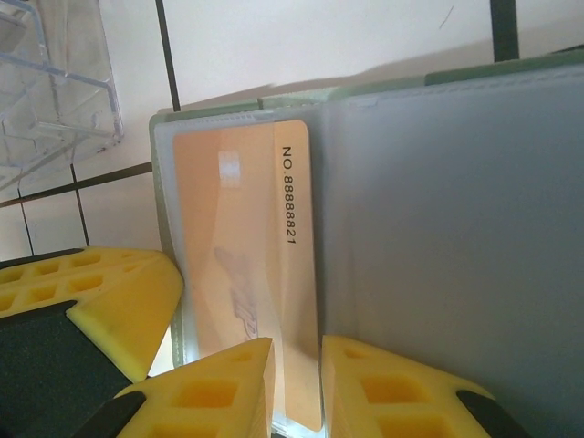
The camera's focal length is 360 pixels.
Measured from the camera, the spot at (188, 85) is 4.7 in away.
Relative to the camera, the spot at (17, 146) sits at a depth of 9.2 in.
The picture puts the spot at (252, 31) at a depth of 3.9 in.
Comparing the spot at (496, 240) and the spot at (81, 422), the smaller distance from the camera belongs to the spot at (496, 240).
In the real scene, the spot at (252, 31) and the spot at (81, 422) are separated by 4.9 in, point to point.
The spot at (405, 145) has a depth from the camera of 2.9 in.
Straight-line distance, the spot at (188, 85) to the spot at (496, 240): 4.0 in.
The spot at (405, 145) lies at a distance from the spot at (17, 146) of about 10.3 in.
